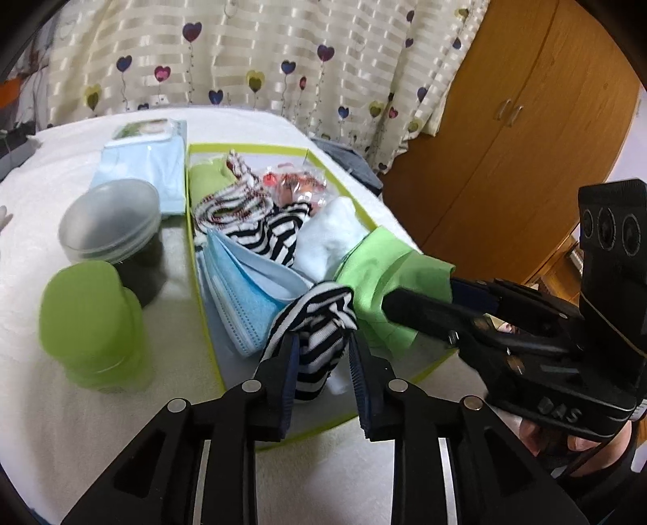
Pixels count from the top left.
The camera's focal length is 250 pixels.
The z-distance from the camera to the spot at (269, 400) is 7.3 centimetres.
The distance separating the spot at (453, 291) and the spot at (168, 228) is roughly 21.7 centimetres.
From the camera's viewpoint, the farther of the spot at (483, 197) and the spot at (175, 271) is the spot at (483, 197).
